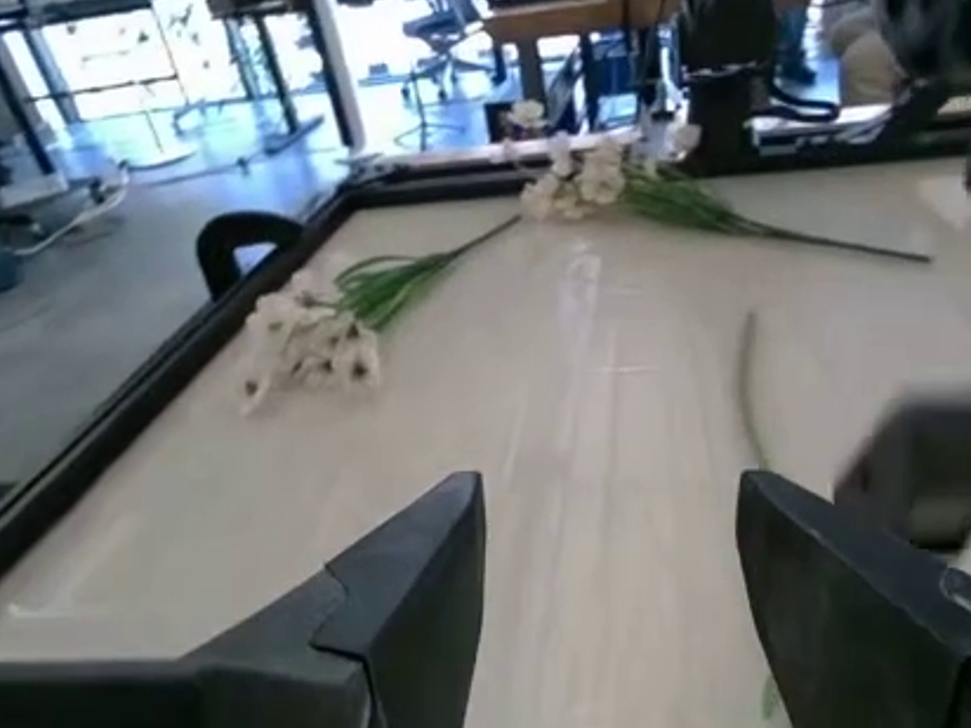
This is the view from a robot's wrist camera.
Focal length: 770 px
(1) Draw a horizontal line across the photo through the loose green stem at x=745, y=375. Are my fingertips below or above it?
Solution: Below.
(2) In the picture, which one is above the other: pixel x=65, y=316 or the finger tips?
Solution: Pixel x=65, y=316.
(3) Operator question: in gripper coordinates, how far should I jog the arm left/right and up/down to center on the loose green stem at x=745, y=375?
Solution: Right 0.104 meters; down 0.090 meters.
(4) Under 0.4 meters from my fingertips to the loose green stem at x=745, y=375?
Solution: Yes.
